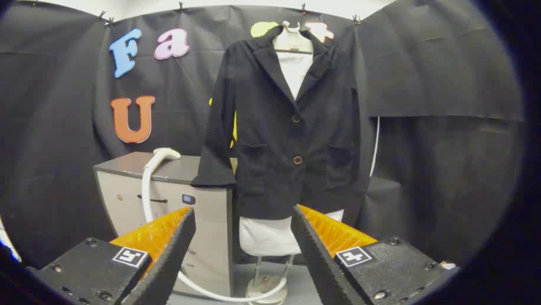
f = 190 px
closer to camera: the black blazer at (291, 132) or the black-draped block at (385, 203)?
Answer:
The black blazer, by the look of it.
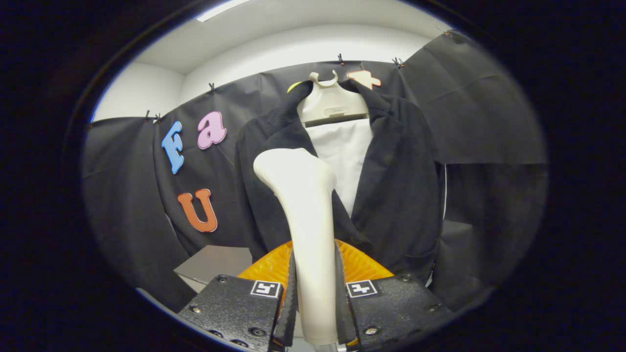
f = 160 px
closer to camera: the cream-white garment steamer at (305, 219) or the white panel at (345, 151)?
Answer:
The cream-white garment steamer, by the look of it.
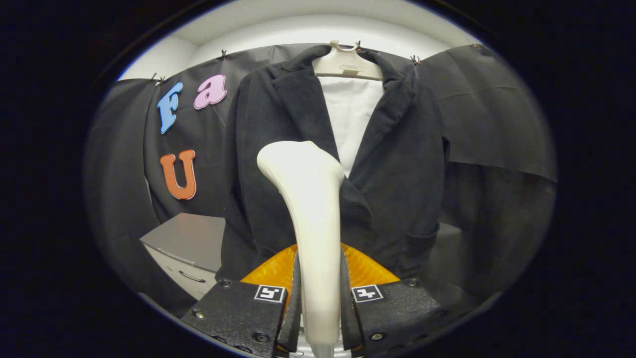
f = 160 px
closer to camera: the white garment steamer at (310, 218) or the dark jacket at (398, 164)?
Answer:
The white garment steamer, by the look of it.
